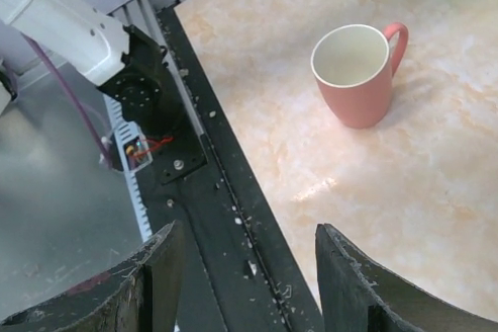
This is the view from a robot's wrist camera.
**Question:** What's the sideways correction so the jaws line up with the mug at [354, 66]?
**Answer:** The left/right displacement of the mug at [354, 66] relative to the tool tip is 11.3 cm right.

**Question:** Depth estimate for the mug at [354, 66], please.
**Answer:** The distance from the camera to the mug at [354, 66] comes out to 50.7 cm.

